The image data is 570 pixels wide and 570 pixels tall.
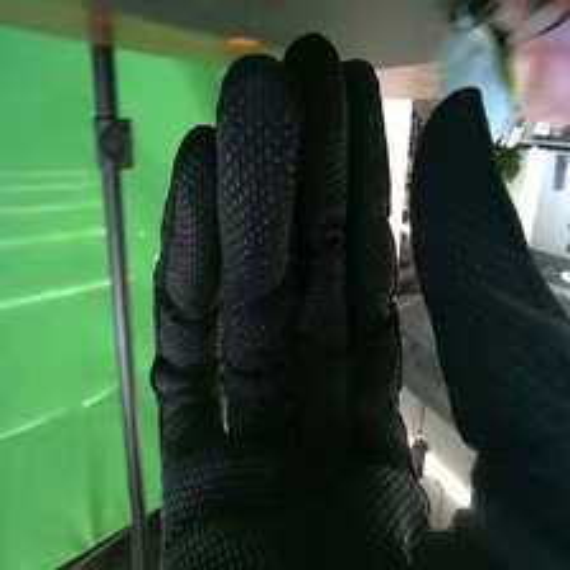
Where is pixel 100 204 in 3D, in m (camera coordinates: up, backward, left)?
(0.155, -1.001, 0.658)

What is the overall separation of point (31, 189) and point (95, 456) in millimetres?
623

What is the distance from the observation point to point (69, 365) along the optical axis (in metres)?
1.030

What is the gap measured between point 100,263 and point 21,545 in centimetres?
65.6

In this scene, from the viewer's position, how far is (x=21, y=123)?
841 mm

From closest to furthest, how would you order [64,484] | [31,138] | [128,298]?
[128,298] < [31,138] < [64,484]

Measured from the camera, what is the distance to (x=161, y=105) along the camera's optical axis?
1.065 metres

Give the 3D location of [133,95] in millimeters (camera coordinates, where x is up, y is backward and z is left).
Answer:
(374, -1010, 546)

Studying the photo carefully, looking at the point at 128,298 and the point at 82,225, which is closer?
the point at 128,298

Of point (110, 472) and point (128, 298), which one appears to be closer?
point (128, 298)

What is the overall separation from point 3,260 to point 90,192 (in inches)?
10.04

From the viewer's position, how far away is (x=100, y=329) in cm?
107.3

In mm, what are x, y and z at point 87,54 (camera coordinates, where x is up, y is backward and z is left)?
(413, -915, 643)

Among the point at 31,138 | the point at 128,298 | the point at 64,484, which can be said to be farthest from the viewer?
the point at 64,484

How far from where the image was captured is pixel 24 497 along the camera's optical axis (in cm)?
102.2

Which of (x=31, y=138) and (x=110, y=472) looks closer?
(x=31, y=138)

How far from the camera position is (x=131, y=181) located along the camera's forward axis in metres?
1.045

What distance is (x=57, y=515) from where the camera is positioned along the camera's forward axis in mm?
1108

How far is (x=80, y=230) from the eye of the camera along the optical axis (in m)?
0.975

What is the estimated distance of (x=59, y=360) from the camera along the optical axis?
3.302 ft

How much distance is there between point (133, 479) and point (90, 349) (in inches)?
33.94

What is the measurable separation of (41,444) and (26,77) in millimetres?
700
